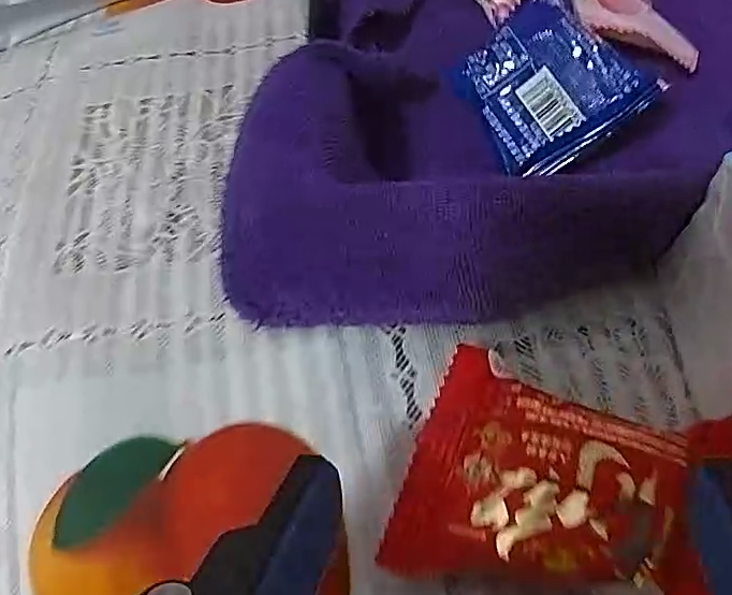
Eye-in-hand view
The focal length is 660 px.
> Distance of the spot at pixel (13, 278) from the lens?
Approximately 18.9cm.
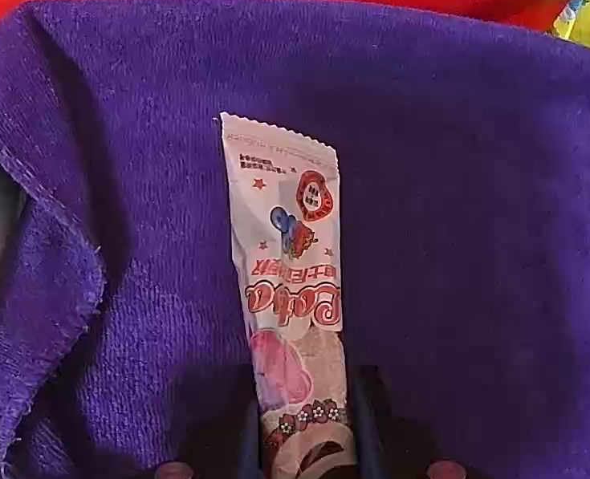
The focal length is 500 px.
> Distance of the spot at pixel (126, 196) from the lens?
Approximately 13.9cm.
